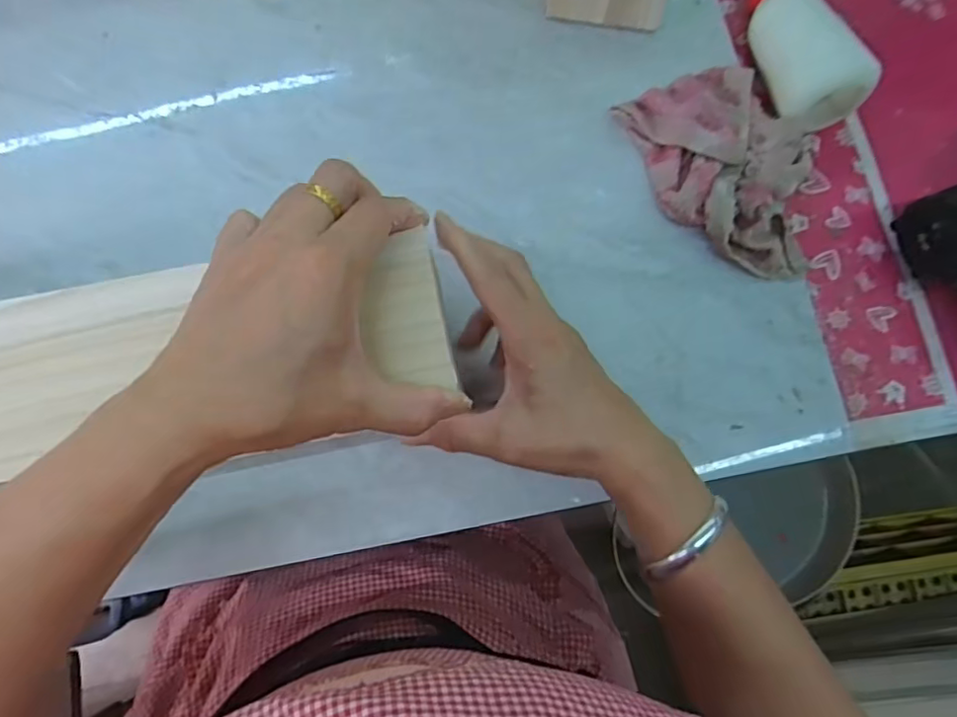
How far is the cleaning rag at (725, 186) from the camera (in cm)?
42.0
